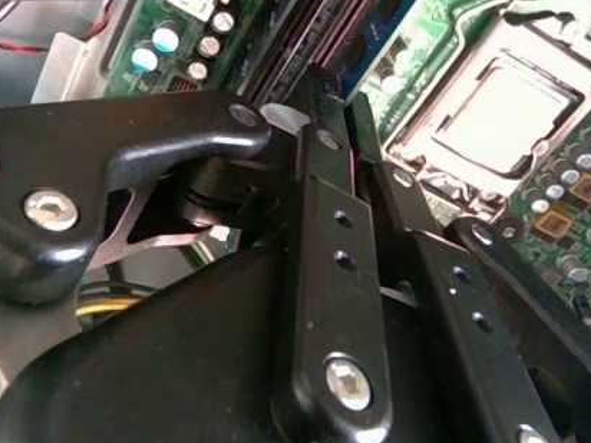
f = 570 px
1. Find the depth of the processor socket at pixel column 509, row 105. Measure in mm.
183 mm
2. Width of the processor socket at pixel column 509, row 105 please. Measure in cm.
5.6 cm
